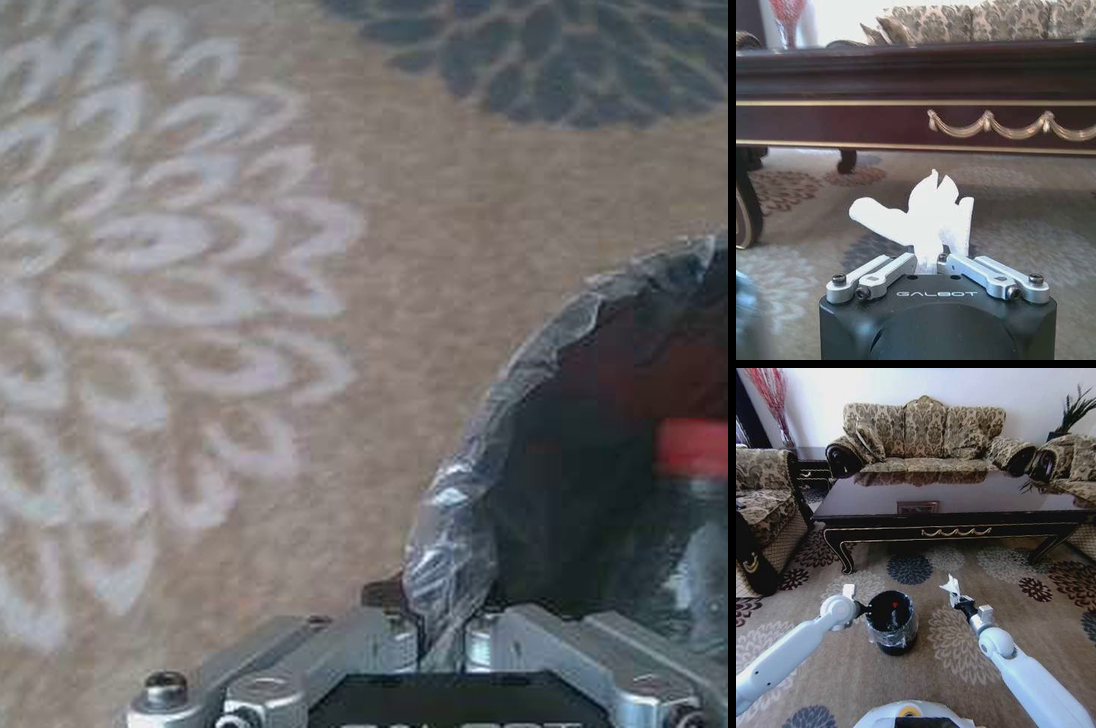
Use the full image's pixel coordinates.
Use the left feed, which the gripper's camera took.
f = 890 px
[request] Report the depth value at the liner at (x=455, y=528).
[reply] about 17.3 centimeters
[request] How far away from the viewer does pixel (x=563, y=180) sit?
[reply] about 55.7 centimeters
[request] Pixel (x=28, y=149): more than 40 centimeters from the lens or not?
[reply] yes
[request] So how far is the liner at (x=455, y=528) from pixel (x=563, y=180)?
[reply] about 42.5 centimeters
